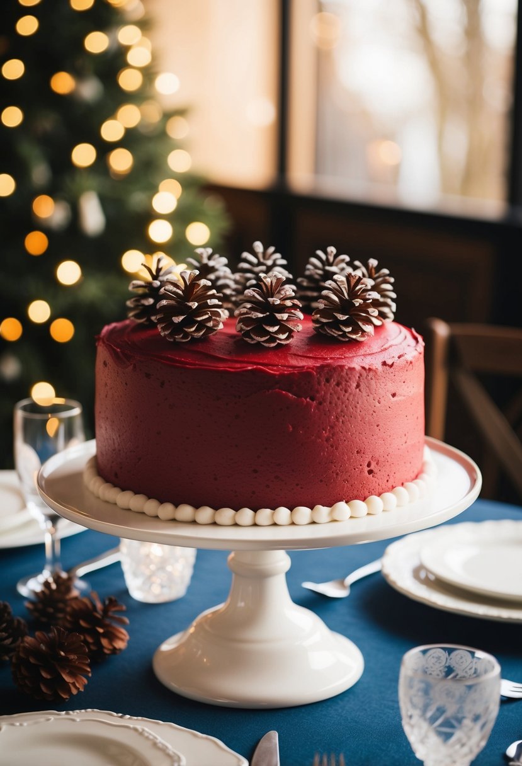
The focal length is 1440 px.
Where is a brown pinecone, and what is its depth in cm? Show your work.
Position in the image: (50, 665)
Edge pixels: (11, 671), (88, 659)
Span in pixels = √((88 − 11)² + (671 − 659)²) = 78 px
Real span ≈ 5.3 cm
Distance from the camera = focal length × real span / span in pixels = 1440 × 5.3 / 78 = 97.8 cm
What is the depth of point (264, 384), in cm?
97.9
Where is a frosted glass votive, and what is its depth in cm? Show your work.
Position in the image: (156, 570)
Edge pixels: (121, 562), (191, 577)
Span in pixels = √((191 − 121)² + (577 − 562)²) = 72 px
Real span ≈ 5.6 cm
Distance from the camera = focal length × real span / span in pixels = 1440 × 5.6 / 72 = 112.0 cm
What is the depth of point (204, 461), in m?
0.99
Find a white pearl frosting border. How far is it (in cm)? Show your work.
Position in the image: (264, 514)
Edge pixels: (96, 496), (429, 489)
Span in pixels = √((429 − 96)² + (496 − 489)²) = 333 px
Real span ≈ 23.2 cm
Distance from the camera = focal length × real span / span in pixels = 1440 × 23.2 / 333 = 100.3 cm
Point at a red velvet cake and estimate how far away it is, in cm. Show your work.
Position in the image: (255, 419)
Edge pixels: (97, 424), (423, 415)
Span in pixels = √((423 − 97)² + (424 − 415)²) = 326 px
Real span ≈ 22.7 cm
Distance from the camera = focal length × real span / span in pixels = 1440 × 22.7 / 326 = 100.3 cm
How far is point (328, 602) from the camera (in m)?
1.14
